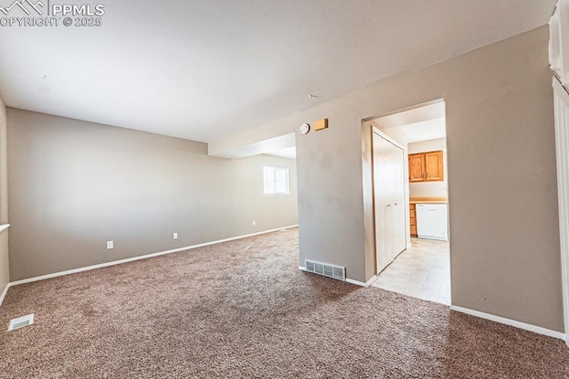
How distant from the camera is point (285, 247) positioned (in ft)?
15.9

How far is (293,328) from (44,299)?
2.94m

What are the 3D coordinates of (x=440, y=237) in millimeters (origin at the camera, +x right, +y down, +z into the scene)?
(3497, 1085, 5044)

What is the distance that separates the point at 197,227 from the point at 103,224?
1711mm

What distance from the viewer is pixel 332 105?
298cm

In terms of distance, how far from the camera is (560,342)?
63.6 inches

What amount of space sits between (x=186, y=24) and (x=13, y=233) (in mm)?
3750

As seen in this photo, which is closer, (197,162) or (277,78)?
(277,78)

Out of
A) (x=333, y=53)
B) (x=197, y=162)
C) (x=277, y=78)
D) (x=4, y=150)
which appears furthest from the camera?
(x=197, y=162)

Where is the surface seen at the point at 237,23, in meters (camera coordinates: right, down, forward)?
(-0.34, -1.21, 1.62)

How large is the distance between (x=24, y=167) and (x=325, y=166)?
13.9 feet

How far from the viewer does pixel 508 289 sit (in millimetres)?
1868

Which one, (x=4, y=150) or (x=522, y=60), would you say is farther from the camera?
(x=4, y=150)

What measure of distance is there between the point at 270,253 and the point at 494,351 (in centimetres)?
330

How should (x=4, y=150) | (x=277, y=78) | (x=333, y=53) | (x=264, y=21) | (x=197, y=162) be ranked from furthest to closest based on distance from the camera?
(x=197, y=162) > (x=4, y=150) > (x=277, y=78) > (x=333, y=53) > (x=264, y=21)

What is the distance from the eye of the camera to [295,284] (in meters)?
2.82

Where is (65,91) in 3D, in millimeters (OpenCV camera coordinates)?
(-2586, -1152, 2592)

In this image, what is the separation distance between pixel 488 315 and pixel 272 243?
3869 millimetres

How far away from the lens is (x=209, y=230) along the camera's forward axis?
5.26 m

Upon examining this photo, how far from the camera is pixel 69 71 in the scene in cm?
217

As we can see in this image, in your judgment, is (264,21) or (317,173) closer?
(264,21)

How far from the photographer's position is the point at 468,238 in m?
2.06

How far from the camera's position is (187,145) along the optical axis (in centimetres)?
492
